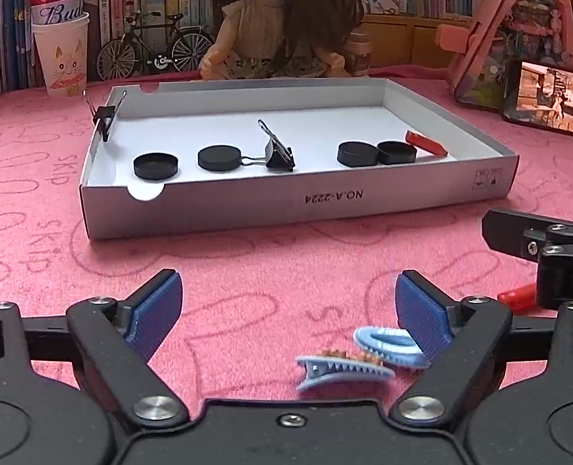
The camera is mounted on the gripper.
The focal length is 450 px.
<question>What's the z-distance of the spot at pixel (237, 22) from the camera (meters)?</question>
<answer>About 0.523 m.</answer>
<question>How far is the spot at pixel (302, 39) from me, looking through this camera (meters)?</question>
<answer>About 0.514 m.</answer>
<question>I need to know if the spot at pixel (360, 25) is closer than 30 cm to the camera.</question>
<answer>No.</answer>
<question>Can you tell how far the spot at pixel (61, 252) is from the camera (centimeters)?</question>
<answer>About 23.8 cm.</answer>
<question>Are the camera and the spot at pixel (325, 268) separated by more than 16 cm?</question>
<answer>Yes.</answer>
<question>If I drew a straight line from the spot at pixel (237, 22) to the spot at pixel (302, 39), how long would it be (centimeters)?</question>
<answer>About 8.7 cm.</answer>
